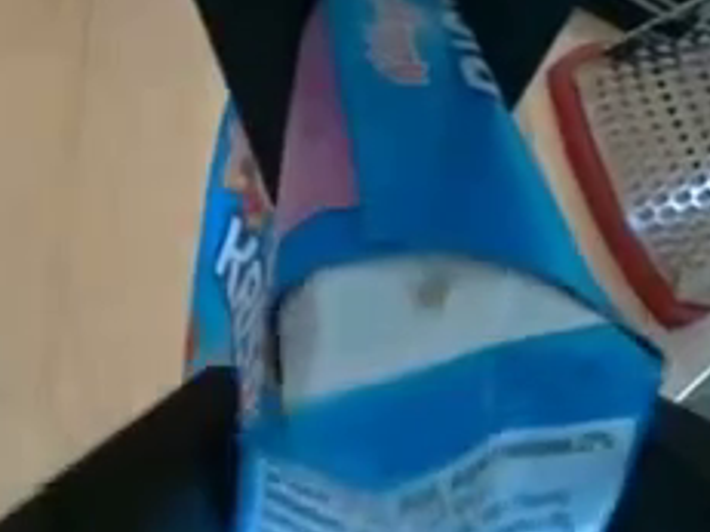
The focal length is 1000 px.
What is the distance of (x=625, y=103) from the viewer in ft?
1.562

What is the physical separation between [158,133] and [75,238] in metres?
0.053

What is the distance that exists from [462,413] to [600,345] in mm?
13

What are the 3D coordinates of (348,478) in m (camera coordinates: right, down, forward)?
(-0.001, 0.017, 0.083)

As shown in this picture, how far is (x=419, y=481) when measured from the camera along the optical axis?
0.084 m

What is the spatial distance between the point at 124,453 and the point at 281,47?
0.156 feet

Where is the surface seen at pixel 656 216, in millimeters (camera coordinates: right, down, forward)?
(140, -23, 470)

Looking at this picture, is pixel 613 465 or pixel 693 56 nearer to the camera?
pixel 613 465

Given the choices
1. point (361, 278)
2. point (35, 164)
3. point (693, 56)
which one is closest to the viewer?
point (361, 278)

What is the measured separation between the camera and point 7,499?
25.9 cm

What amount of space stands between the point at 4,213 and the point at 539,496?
0.773 ft

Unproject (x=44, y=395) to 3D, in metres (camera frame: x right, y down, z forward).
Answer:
(-0.086, 0.036, 0.276)

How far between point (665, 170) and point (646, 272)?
0.049m

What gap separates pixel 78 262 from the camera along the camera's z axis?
11.68 inches

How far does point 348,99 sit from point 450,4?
2.4 centimetres

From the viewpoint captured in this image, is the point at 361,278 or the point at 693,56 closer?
the point at 361,278

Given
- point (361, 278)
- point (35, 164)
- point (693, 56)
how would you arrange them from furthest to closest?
point (693, 56) > point (35, 164) > point (361, 278)

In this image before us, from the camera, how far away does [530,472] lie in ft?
0.281

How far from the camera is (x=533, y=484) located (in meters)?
0.086

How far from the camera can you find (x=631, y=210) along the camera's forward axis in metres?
0.475

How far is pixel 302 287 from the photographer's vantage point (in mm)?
79

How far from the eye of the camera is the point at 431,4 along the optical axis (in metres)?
0.107

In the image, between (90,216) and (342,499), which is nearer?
(342,499)
